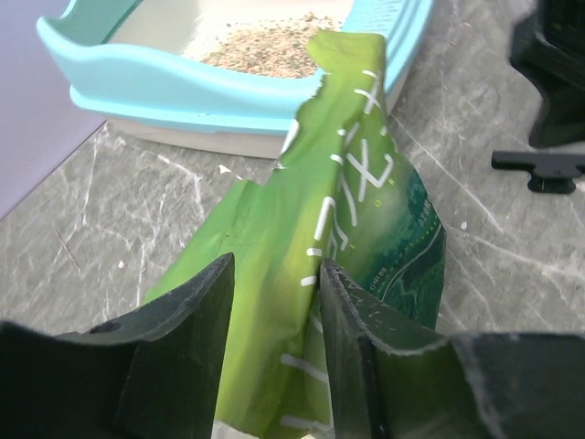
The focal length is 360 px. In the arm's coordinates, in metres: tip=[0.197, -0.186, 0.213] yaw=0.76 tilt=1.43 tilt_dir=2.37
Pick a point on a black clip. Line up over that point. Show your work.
Black clip: pixel (553, 171)
Going straight down, the gripper lands at: (280, 268)
Error right in the image ≈ 0.194 m
Error up in the image ≈ 0.142 m
Image right, in the arm's axes = (cos(yaw), sin(yaw)) = (cos(0.76), sin(0.76)) = (0.725, 0.689)
Image up, in the arm's axes = (-sin(yaw), cos(yaw)) = (-0.689, 0.725)
Move = error right · image right + error up · image up = 0.194 · (0.725, 0.689) + 0.142 · (-0.689, 0.725) = (0.043, 0.237) m
Target = tip + move = (0.197, -0.186) + (0.043, 0.237) = (0.240, 0.051) m
Length of the move = √(0.043² + 0.237²) = 0.241 m
Lined up already (within 0.02 m)? 0.241 ≥ 0.02, so no
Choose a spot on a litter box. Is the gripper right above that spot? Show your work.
Litter box: pixel (119, 49)
Going straight down, the gripper lands at: (280, 268)
Error right in the image ≈ -0.196 m
Error up in the image ≈ 0.283 m
Image right, in the arm's axes = (cos(yaw), sin(yaw)) = (cos(0.76), sin(0.76)) = (0.725, 0.689)
Image up, in the arm's axes = (-sin(yaw), cos(yaw)) = (-0.689, 0.725)
Move = error right · image right + error up · image up = -0.196 · (0.725, 0.689) + 0.283 · (-0.689, 0.725) = (-0.337, 0.070) m
Target = tip + move = (0.197, -0.186) + (-0.337, 0.070) = (-0.140, -0.116) m
Length of the move = √((-0.337)² + 0.070²) = 0.344 m
Lined up (within 0.02 m)? 0.344 ≥ 0.02, so no
